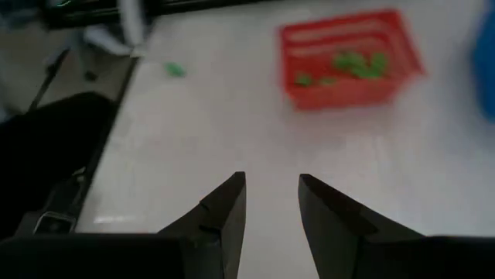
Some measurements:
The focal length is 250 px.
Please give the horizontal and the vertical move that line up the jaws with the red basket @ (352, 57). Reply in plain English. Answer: You'd go 13.4 cm right and 4.2 cm up.
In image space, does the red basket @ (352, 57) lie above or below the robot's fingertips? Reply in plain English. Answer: In the picture, the red basket @ (352, 57) is above the robot's fingertips.
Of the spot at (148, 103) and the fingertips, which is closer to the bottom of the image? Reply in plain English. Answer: The fingertips are nearer the bottom of the image than the spot at (148, 103).
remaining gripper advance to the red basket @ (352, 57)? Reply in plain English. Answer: About 26.9 cm along the axis.
